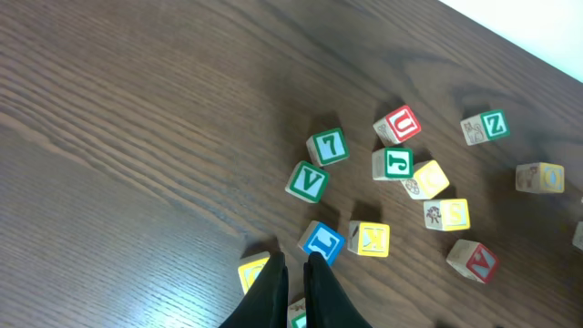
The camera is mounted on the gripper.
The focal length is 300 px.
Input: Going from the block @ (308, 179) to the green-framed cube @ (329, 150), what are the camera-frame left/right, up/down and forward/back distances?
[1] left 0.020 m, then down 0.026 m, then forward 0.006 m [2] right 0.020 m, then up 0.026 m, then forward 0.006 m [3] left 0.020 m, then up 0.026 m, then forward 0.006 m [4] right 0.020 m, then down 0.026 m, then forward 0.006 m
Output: [2] right 0.020 m, then up 0.026 m, then forward 0.006 m
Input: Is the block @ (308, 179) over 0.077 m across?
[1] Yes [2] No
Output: [2] No
